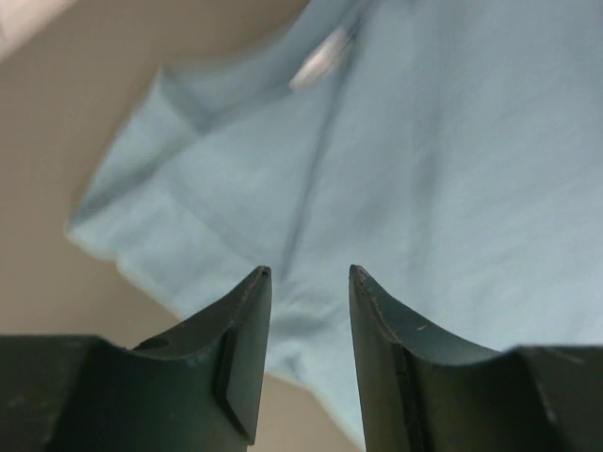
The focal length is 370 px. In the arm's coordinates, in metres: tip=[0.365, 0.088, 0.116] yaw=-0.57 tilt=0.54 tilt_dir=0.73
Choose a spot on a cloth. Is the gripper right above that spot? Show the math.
Cloth: at (433, 141)
Where the gripper would land: (287, 207)
Error right in the image ≈ 0.093 m
Error up in the image ≈ 0.040 m
Image right, in the arm's axes = (cos(yaw), sin(yaw)) = (cos(-0.57), sin(-0.57)) = (0.842, -0.540)
Image up, in the arm's axes = (-sin(yaw), cos(yaw)) = (0.540, 0.842)
Move = error right × image right + error up × image up = 0.093 × (0.842, -0.540) + 0.040 × (0.540, 0.842) = (0.100, -0.017) m
Target = tip + move = (0.365, 0.088) + (0.100, -0.017) = (0.465, 0.071) m
Length of the move = √(0.100² + (-0.017)²) = 0.101 m
Lined up (within 0.02 m)? 0.101 ≥ 0.02, so no
